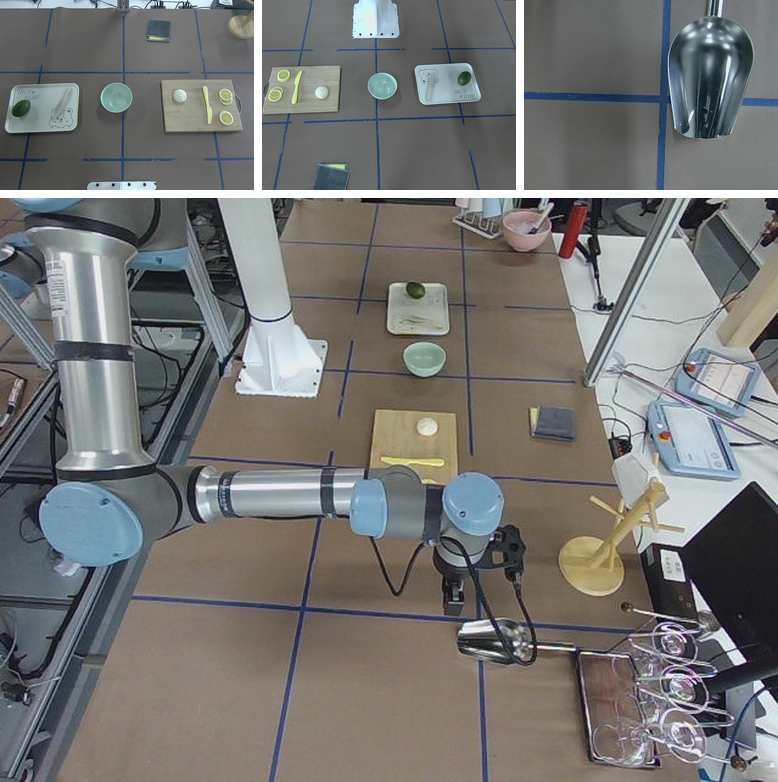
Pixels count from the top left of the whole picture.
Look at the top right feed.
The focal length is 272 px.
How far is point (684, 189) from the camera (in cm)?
35.6
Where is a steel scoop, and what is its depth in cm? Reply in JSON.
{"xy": [709, 78], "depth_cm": 31.7}
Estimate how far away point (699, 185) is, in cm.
35.4
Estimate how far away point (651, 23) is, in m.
0.36
